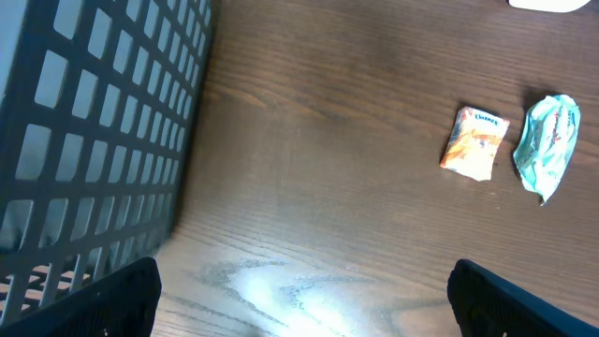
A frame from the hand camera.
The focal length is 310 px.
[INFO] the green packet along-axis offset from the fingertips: 234 mm
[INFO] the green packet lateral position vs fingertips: 266 mm right
